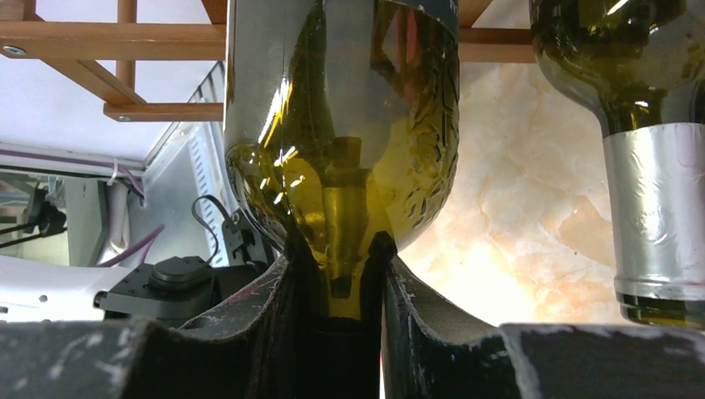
| depth reading for the spot at pixel <56, 49> | 17 centimetres |
| the spot at pixel <574, 230> camera depth | 21 centimetres |
| proximity winner the spot at pixel <534, 97> vs the spot at pixel <464, 31> | the spot at pixel <464, 31> |
